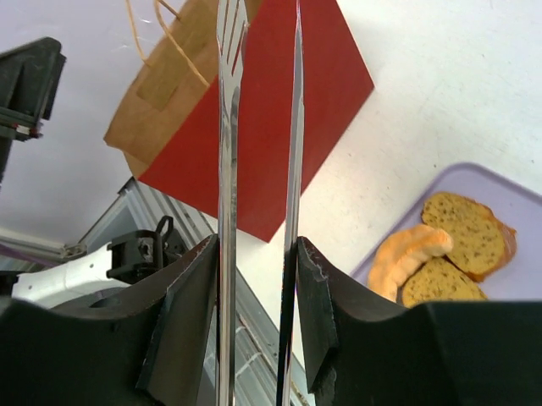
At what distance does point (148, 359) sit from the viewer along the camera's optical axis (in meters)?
0.065

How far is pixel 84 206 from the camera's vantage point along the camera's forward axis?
77.0 cm

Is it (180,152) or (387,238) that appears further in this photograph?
(387,238)

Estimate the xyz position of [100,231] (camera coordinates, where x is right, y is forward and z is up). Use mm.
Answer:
(-415, 801, -57)

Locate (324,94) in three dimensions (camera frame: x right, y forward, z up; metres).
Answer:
(0.074, 0.460, 0.158)

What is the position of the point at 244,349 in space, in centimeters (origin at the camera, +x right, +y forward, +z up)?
(-4.2, 51.2, -22.0)

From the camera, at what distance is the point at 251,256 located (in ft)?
1.841

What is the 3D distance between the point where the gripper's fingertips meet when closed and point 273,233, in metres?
0.397

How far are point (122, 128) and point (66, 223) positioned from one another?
478 mm

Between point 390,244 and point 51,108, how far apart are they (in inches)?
15.99

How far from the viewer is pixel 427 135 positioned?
0.478 metres

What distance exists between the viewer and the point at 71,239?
0.808 m

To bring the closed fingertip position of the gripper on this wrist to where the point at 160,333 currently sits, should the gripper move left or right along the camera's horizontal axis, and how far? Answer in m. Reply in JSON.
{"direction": "left", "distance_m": 0.017}

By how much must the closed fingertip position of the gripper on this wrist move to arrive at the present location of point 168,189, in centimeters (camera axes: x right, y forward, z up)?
(-10.7, 21.6, 3.7)

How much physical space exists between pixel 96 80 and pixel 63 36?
8.5 cm

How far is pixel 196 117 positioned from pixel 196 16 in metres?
0.183

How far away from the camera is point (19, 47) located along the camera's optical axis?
0.289 metres

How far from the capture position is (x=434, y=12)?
543 millimetres

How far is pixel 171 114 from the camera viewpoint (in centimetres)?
46.4

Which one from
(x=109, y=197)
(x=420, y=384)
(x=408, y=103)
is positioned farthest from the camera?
(x=109, y=197)

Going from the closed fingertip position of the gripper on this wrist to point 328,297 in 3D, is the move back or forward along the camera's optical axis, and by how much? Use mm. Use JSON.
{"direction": "back", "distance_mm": 68}

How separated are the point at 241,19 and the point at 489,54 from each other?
0.477 m

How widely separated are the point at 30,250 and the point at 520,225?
897 millimetres

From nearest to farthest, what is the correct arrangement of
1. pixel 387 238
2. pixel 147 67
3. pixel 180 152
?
pixel 180 152 < pixel 147 67 < pixel 387 238

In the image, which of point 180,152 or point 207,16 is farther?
point 207,16

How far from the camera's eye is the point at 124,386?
0.199ft

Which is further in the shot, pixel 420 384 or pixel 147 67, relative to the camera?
pixel 147 67
